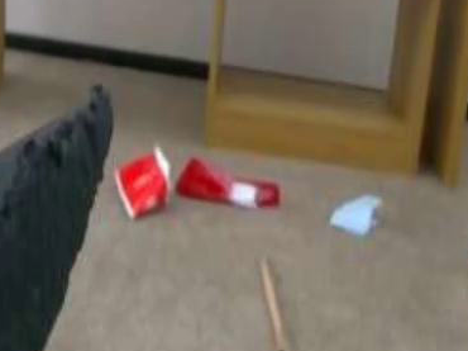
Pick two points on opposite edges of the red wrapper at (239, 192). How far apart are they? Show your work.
Physical span: about 20.8 cm
Endpoints: (181, 174), (276, 204)
Span in the image = sqrt((276 - 181)^2 + (204 - 174)^2) = 100 px
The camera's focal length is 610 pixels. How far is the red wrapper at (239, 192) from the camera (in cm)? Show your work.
Distance = focal length * physical span / span in the image = 610 * 20.8 / 100 = 126.9 cm
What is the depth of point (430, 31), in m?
1.576
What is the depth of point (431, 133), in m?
1.706
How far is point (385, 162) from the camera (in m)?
1.621
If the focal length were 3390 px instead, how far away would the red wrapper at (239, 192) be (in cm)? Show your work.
Distance = focal length * physical span / span in the image = 3390 * 20.8 / 100 = 705.1 cm
